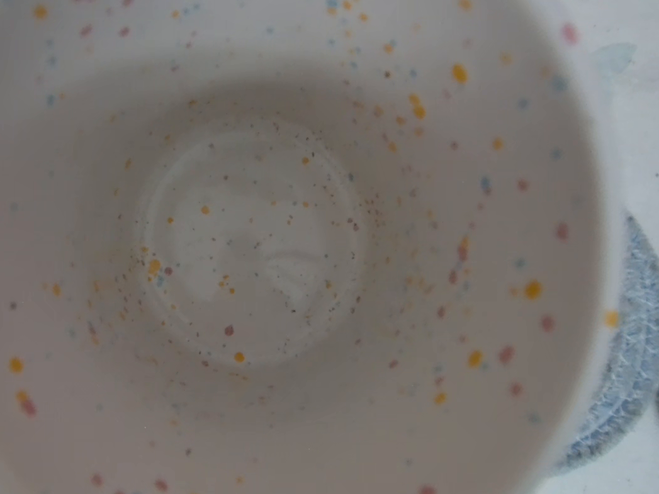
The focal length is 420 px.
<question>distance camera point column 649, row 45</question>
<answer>0.191 meters</answer>
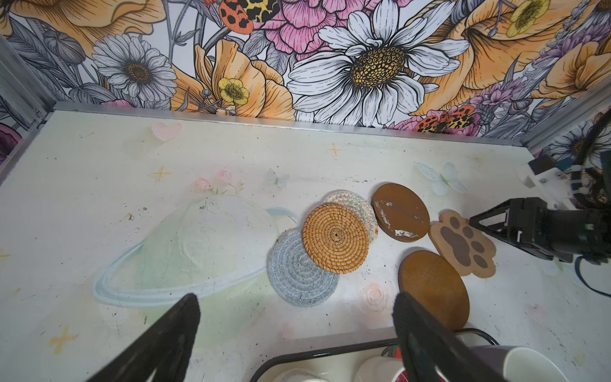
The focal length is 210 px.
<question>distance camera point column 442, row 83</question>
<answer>0.466 meters</answer>
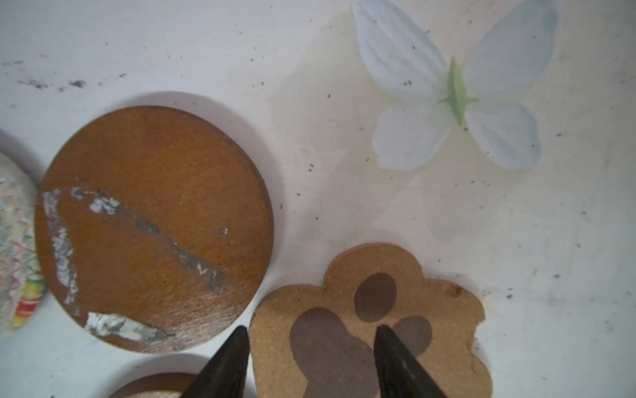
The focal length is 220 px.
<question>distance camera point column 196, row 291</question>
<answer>0.106 meters</answer>
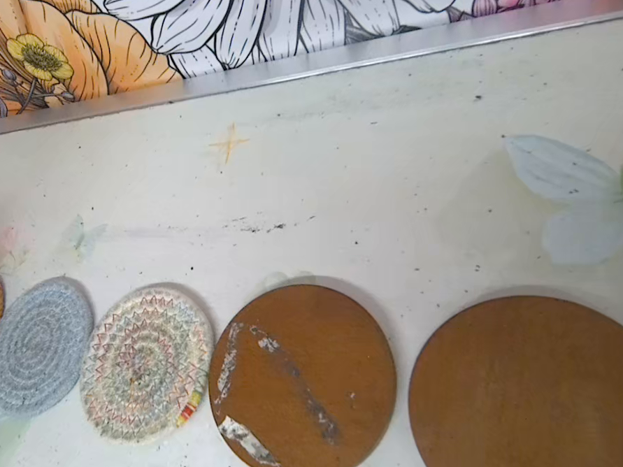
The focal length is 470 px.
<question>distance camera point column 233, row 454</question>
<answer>0.271 meters</answer>
